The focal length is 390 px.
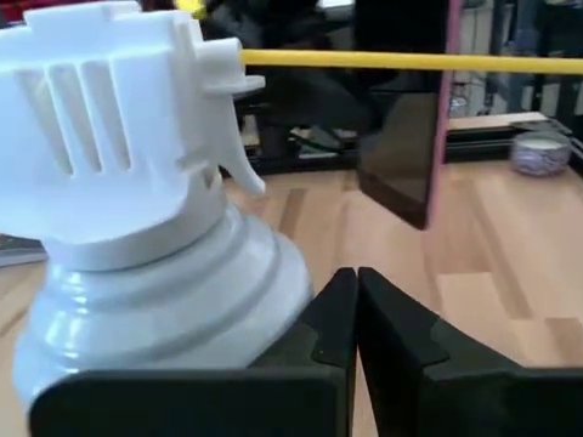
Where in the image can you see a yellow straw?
(457,58)

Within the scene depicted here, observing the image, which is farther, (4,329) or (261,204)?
(261,204)

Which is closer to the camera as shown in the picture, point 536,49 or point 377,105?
point 377,105

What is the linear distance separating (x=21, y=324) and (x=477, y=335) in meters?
0.369

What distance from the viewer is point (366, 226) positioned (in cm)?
40.7

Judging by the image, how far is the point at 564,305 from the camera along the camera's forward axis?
27.4 cm

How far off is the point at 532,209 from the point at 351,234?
18.8cm

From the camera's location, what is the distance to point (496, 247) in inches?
13.51

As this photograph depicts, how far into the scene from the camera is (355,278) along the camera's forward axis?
0.308 feet

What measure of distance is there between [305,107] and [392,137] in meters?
0.067

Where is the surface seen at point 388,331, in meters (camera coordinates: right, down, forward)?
(0.018, 0.021, 0.072)

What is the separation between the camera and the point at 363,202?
17.94 inches

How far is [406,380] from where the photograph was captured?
63mm

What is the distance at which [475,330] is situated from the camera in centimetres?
26.7

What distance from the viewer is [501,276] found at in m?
0.311

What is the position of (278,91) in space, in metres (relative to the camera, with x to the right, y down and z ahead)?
(-0.008, -0.087, 0.272)

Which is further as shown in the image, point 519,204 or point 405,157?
point 519,204

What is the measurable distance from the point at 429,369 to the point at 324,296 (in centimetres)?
3.1
